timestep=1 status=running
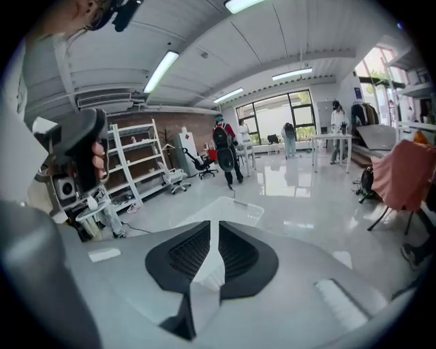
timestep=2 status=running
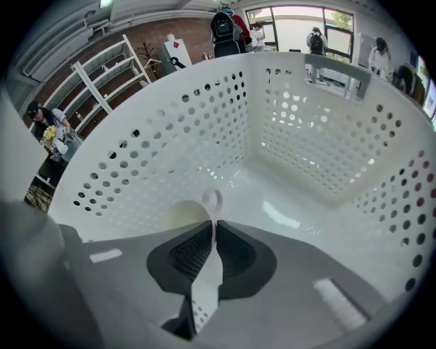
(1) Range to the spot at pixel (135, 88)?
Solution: From the viewpoint of this photo, the spot at pixel (135, 88) is 1.72 meters away.
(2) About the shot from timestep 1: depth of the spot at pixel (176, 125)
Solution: The spot at pixel (176, 125) is at a depth of 3.64 meters.
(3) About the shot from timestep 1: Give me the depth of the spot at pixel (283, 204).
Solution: The spot at pixel (283, 204) is at a depth of 1.24 meters.
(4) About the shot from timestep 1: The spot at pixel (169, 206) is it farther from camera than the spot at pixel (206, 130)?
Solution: no
